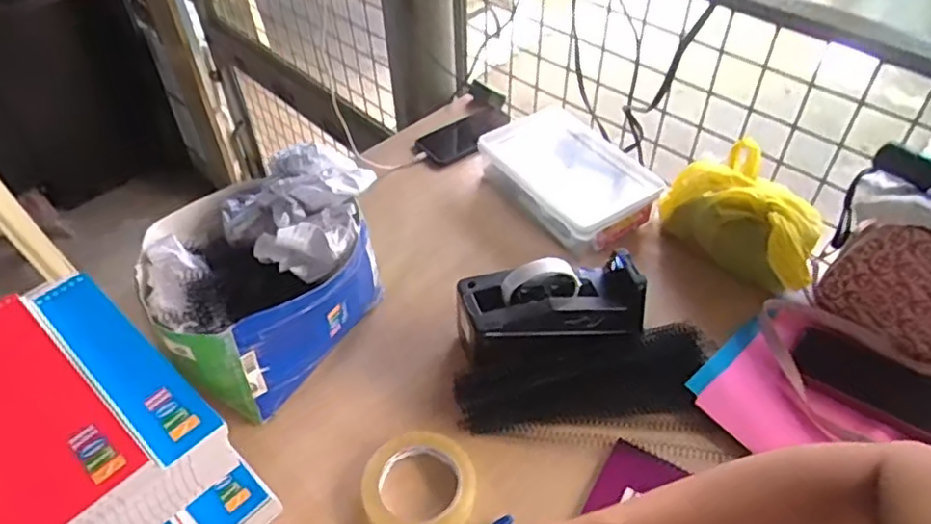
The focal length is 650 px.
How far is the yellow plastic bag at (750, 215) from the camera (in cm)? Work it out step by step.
Edge pixels: (665, 191), (812, 282)
Real size ~ 20.4 cm
Size in pixels = sqrt((812 - 665)**2 + (282 - 191)**2) = 173 px
Distance = focal length * real size / size in pixels = 650 * 20.4 / 173 = 76.6 cm
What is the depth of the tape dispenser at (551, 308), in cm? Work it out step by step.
Edge pixels: (457, 324), (646, 286)
Real size ~ 20.7 cm
Size in pixels = sqrt((646 - 457)**2 + (324 - 286)**2) = 193 px
Distance = focal length * real size / size in pixels = 650 * 20.7 / 193 = 69.7 cm
